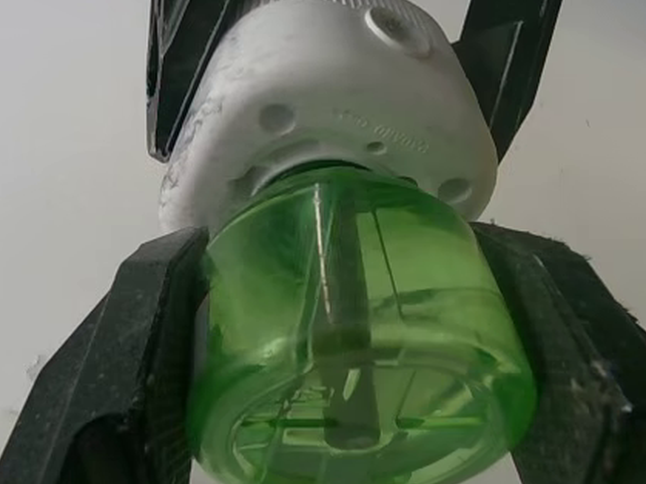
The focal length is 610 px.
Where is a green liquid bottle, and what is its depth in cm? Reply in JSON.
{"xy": [346, 333], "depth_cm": 6.4}
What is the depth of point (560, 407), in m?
0.066
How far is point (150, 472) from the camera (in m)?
0.062
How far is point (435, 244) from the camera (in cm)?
7.5
